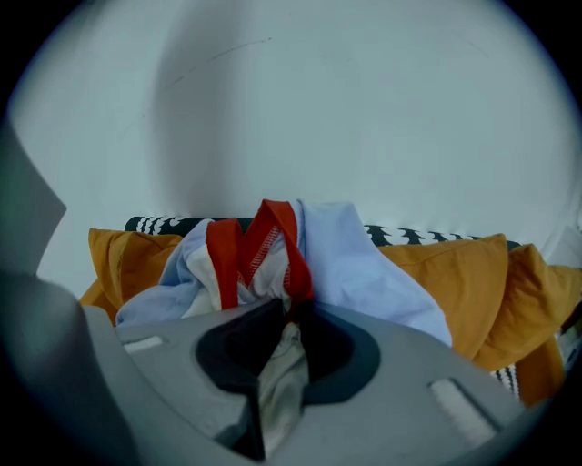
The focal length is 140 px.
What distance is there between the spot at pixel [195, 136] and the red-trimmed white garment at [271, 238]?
24.5 centimeters.
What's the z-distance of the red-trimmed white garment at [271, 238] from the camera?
9.8 centimeters.
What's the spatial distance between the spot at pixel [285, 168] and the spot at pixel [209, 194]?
16.0 centimeters.
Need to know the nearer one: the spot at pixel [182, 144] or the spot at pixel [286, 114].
The spot at pixel [286, 114].
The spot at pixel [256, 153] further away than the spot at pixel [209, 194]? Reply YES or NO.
NO.
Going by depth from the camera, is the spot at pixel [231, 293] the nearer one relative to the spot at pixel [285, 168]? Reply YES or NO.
YES.
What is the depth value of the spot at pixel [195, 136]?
17.9 centimeters.
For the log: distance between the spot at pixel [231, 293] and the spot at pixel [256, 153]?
19.1 centimeters.
